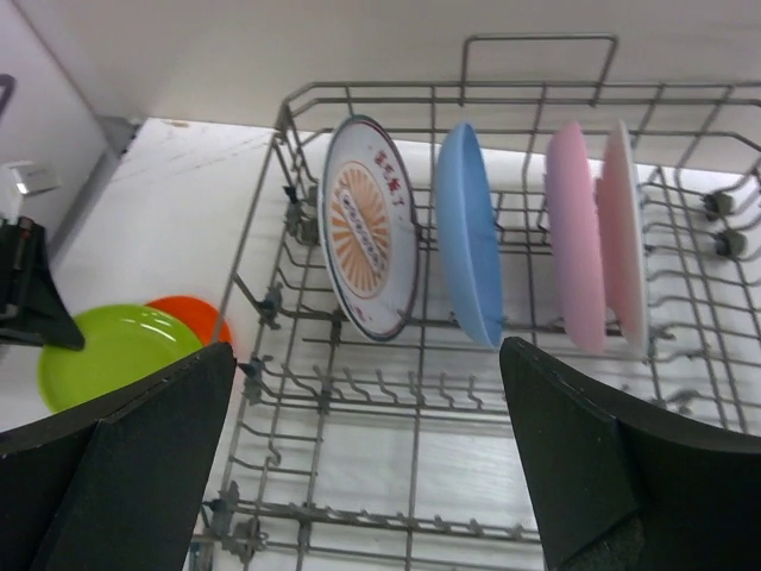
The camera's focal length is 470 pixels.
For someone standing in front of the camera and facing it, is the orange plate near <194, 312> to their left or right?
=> Right.
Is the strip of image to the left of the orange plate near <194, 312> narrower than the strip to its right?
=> Yes.
